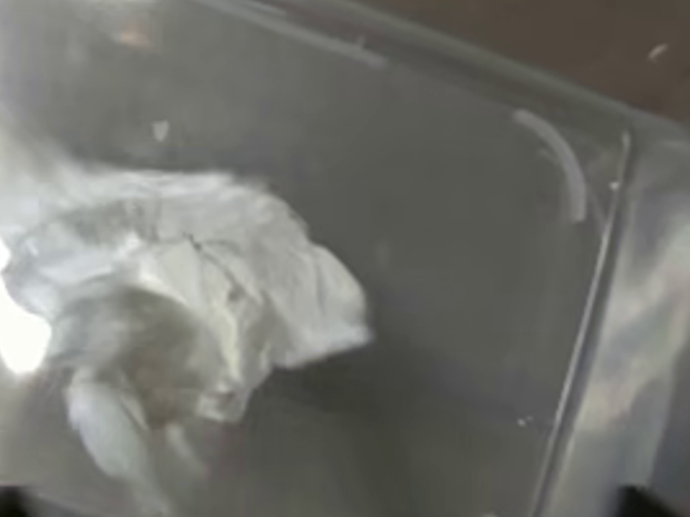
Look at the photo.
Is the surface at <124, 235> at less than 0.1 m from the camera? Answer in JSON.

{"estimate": false}

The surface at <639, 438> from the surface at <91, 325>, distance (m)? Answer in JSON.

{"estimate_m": 0.158}

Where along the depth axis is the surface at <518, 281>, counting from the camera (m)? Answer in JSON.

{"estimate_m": 0.252}

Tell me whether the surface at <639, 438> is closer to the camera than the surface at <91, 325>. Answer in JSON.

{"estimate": false}

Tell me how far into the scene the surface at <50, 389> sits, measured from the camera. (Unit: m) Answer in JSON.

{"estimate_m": 0.241}

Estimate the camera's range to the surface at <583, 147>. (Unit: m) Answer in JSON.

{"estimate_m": 0.257}

